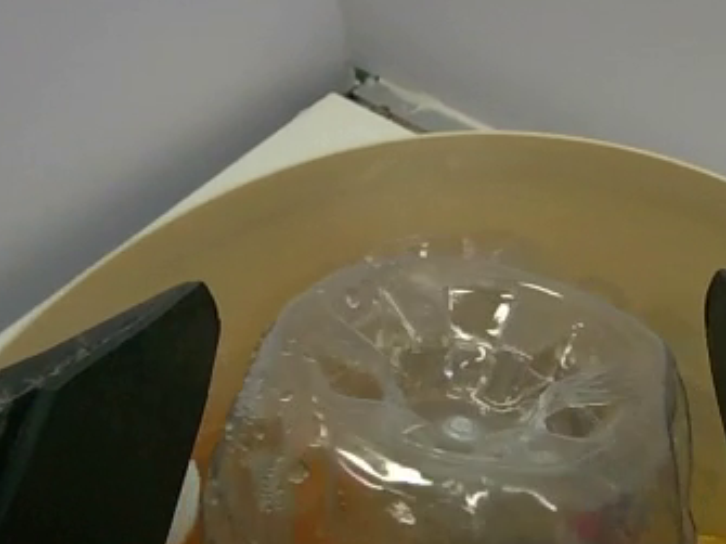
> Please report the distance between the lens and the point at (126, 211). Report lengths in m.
0.592 meters
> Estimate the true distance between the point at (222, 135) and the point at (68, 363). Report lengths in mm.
521 millimeters
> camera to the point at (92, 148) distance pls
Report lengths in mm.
547 millimeters
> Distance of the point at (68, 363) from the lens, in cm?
11.4 centimeters
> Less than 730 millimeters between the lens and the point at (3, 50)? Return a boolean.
true
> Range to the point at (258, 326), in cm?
25.7 centimeters
